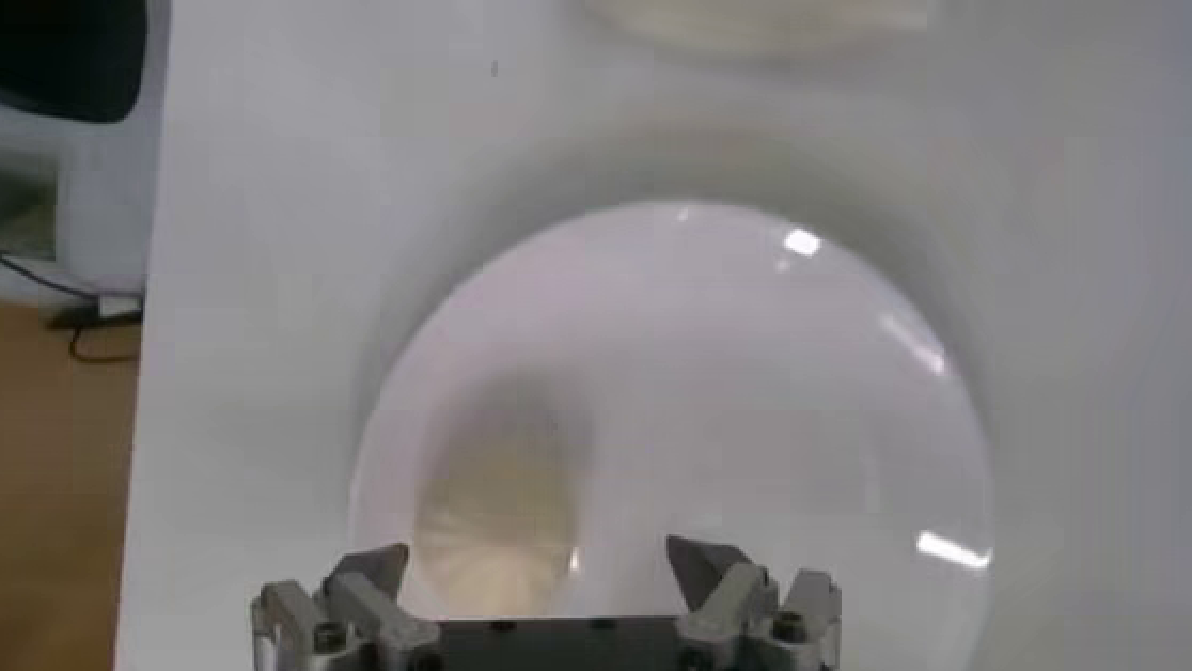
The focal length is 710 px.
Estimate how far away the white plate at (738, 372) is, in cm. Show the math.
Physical size ≈ 30.6 cm
Opposite edges: (433, 315), (985, 582)
Size in pixels = √((985 - 433)² + (582 - 315)²) = 613 px
Distance from the camera = focal length · physical size / size in pixels = 710 · 30.6 / 613 = 35.4 cm
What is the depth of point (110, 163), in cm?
82.4
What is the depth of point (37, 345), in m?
1.05
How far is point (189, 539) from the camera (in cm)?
34.8
